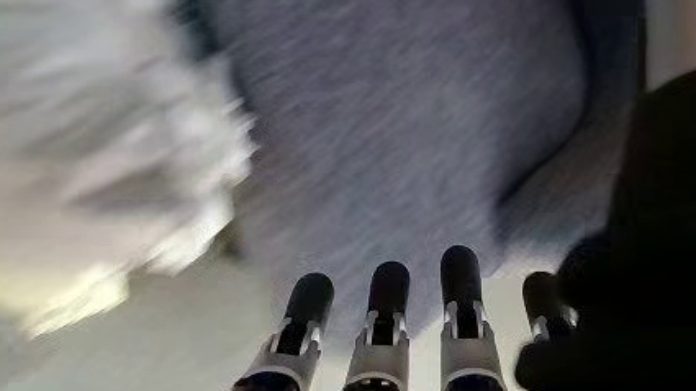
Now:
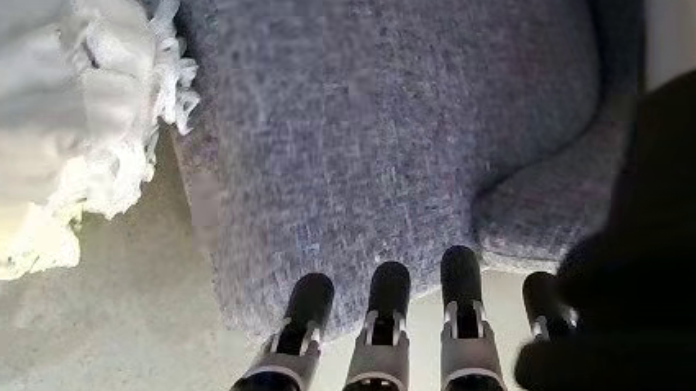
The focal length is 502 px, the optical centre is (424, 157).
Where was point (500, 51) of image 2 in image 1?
[507, 62]
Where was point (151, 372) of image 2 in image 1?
[201, 386]
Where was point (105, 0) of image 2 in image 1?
[179, 77]
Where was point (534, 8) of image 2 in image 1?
[529, 16]
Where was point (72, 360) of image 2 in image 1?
[129, 385]
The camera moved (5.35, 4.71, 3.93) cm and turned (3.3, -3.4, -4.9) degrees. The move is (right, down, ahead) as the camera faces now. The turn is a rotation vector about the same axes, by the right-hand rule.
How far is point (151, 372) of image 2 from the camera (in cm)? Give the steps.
Same point in image 1: (201, 386)
Lens distortion: small
Without the rotation = (201, 386) rotated by (-3.3, 3.4, 4.9) degrees = (211, 397)
Disparity in x = 211 - 151 = 60 px
Pixels from centre = 211 - 424 = -213 px
Depth = (focal length · move right - pixels from centre · move ahead) / disparity = (502 · 5.35 - (-213) · 3.93) / 60 = (2685.7 - (-837.09)) / 60 = 3522.79 / 60 = 58.7 cm
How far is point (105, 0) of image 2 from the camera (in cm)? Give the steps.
Same point in image 1: (179, 77)
Lens distortion: small
Without the rotation = (179, 77) rotated by (-3.3, 3.4, 4.9) degrees = (223, 89)
Disparity in x = 223 - 105 = 118 px
Pixels from centre = 223 - 424 = -201 px
Depth = (focal length · move right - pixels from centre · move ahead) / disparity = (502 · 5.35 - (-201) · 3.93) / 118 = (2685.7 - (-789.93)) / 118 = 3475.63 / 118 = 29.5 cm
